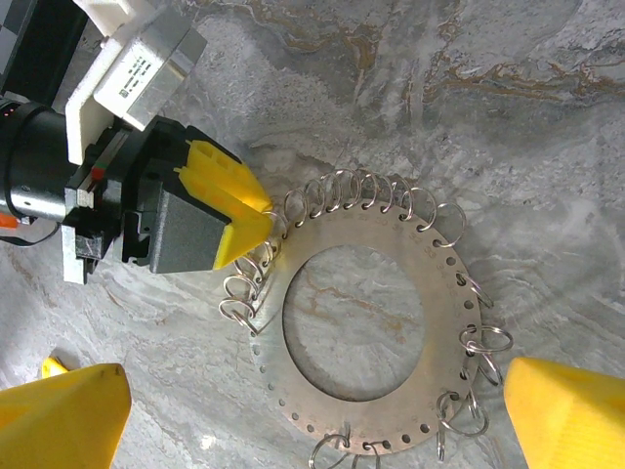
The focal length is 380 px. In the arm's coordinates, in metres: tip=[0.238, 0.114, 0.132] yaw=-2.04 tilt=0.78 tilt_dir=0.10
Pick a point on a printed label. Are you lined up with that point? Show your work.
Printed label: pixel (137, 73)
Going straight down, the gripper lands at: (426, 341)
Error right in the image ≈ -0.073 m
Error up in the image ≈ 0.107 m
Image right, in the arm's axes = (cos(yaw), sin(yaw)) = (cos(-2.04), sin(-2.04)) = (-0.452, -0.892)
Image up, in the arm's axes = (-sin(yaw), cos(yaw)) = (0.892, -0.452)
Move = error right * image right + error up * image up = -0.073 * (-0.452, -0.892) + 0.107 * (0.892, -0.452) = (0.128, 0.017) m
Target = tip + move = (0.238, 0.114) + (0.128, 0.017) = (0.366, 0.131) m
Distance to move = sqrt(0.128^2 + 0.017^2) = 0.129 m
Lined up (within 0.02 m)? 0.129 >= 0.02, so no
